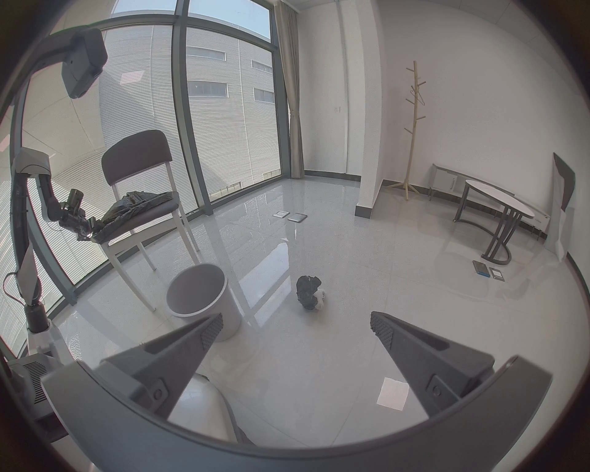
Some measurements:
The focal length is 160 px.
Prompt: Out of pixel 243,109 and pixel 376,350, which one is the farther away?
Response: Pixel 243,109

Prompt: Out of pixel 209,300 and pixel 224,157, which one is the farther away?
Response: Pixel 224,157

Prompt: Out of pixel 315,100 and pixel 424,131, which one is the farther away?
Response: Pixel 315,100

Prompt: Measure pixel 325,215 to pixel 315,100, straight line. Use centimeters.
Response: About 198 cm

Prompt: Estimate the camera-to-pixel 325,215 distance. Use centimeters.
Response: About 133 cm

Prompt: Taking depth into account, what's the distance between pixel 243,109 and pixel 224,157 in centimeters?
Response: About 68 cm

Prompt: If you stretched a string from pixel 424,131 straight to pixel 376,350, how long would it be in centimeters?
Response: About 240 cm

